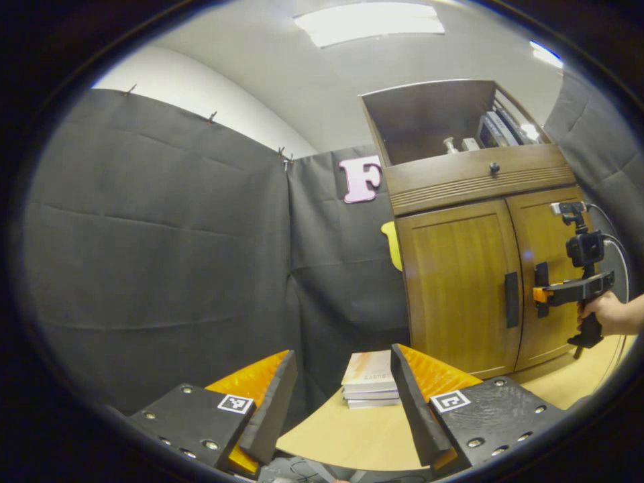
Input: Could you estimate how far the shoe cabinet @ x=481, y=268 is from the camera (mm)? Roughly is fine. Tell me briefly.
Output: It's roughly 363mm from the lens.
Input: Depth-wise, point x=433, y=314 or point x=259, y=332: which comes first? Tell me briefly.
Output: Point x=433, y=314, by the look of it.
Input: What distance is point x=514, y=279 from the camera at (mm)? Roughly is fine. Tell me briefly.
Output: It's 312mm away.
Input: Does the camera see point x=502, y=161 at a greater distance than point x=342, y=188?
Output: no
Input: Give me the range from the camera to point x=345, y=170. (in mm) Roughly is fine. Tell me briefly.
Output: 1237mm, roughly.
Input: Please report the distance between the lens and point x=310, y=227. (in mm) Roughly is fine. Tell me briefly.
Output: I'd say 1254mm.
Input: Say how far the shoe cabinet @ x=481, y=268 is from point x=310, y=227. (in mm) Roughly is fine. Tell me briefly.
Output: Approximately 991mm.
